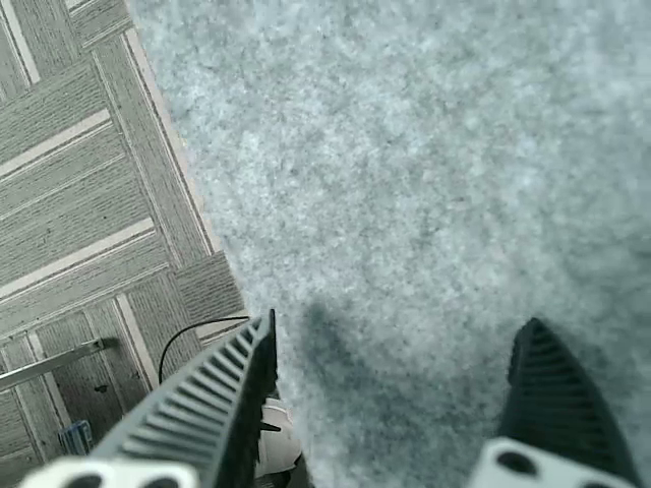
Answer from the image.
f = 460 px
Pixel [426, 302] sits 138 mm from the camera.
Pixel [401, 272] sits 138 mm from the camera.
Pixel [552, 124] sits 128 mm from the camera.
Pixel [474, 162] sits 133 mm from the camera.
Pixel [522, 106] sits 130 mm from the camera.
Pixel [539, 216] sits 130 mm from the camera.
